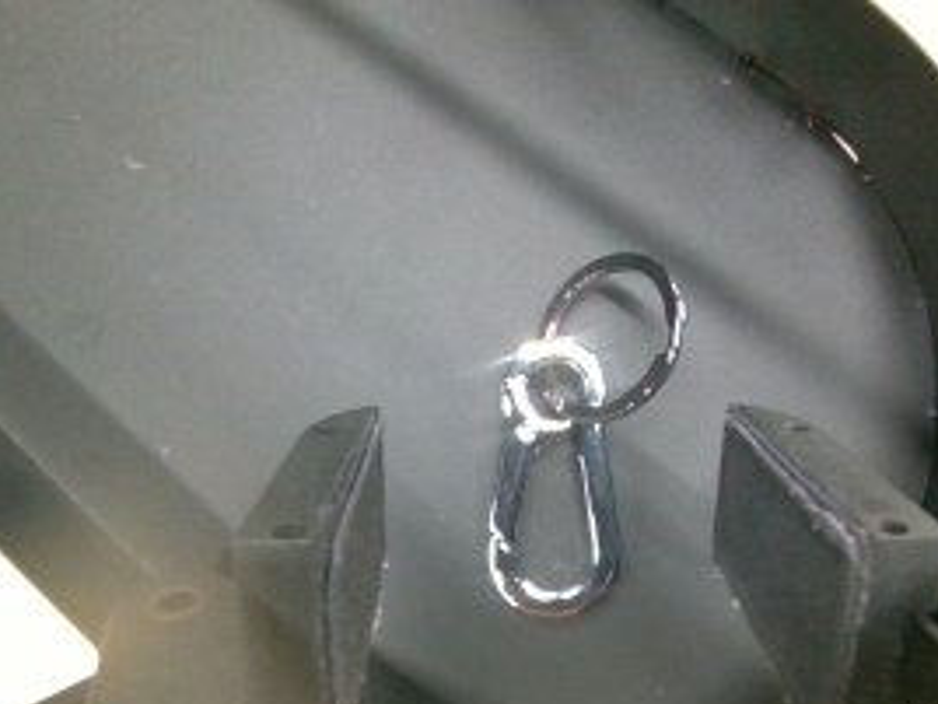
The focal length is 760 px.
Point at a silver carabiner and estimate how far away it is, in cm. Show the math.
Position in the image: (551, 604)
Edges: (554, 341), (554, 614)
Size in the image = 614 - 341 = 273 px
True size ≈ 5.0 cm
Depth = focal length * true size / size in the image = 760 * 5.0 / 273 = 13.9 cm
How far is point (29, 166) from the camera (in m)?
0.15
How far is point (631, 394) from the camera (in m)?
0.14
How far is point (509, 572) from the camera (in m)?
0.14
